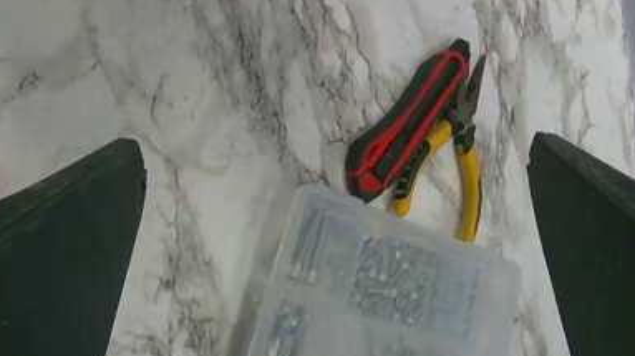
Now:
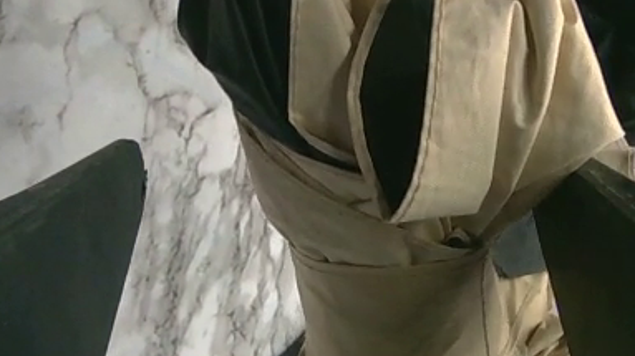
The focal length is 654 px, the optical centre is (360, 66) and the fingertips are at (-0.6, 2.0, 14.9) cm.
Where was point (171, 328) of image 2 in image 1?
[267, 104]
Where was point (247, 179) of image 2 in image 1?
out of view
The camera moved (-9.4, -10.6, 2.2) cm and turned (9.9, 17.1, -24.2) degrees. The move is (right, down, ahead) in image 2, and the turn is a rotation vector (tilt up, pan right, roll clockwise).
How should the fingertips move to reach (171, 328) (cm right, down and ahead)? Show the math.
In image 1: (267, 104)
Lens distortion: small
Without the rotation = (267, 104) rotated by (-9.9, -17.1, 24.2) degrees = (20, 135)
Disparity in y = 135 - 328 = -193 px
Pixels from centre = 135 - 66 = 69 px
Depth = (focal length * move down - pixels from centre * move ahead) / disparity = (654 * (-10.6) - 69 * 2.2) / (-193) = (-6932.4 - 151.8) / (-193) = -7084.2 / (-193) = 36.7 cm
Right of the camera ~ -10.7 cm
Down from the camera ~ 14.9 cm
Offset = (right, down, depth) - fingertips = (-10.7, 14.9, 36.7) - (-0.6, 2.0, 14.9) = (-10.1, 12.9, 21.8) cm
Between the fingers? no
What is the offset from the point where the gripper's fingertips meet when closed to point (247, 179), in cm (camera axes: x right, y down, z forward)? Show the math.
In image 1: out of view, so can't triangulate
Estimated depth ~ 40.5 cm
Right of the camera = (x - centre x) * depth / focal length = (247 - 360) * 40.5 / 654 = -7.0 cm
Down from the camera = (y - centre y) * depth / focal length = (179 - 66) * 40.5 / 654 = 7.0 cm
Offset = (right, down, depth) - fingertips = (-7.0, 7.0, 40.5) - (-0.6, 2.0, 14.9) = (-6.4, 5.0, 25.6) cm
Between the fingers? no
